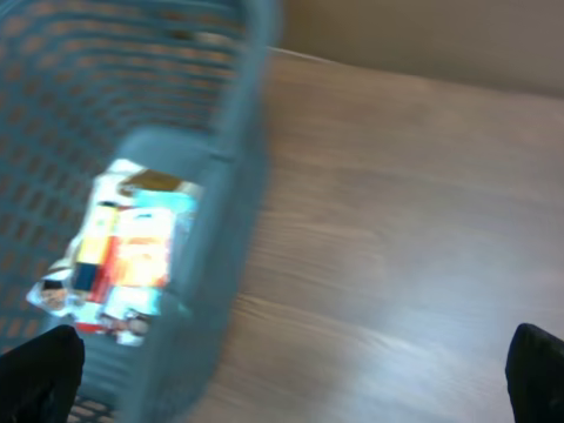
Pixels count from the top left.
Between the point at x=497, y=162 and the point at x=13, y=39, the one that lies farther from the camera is the point at x=497, y=162.
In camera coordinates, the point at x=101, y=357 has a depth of 46.3 centimeters.
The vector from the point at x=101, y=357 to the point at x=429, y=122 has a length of 53.6 centimeters.
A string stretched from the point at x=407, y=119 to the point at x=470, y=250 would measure 20.6 centimeters.
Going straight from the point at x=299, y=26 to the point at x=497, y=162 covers 34.9 centimeters.
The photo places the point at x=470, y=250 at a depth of 48.0 centimeters.
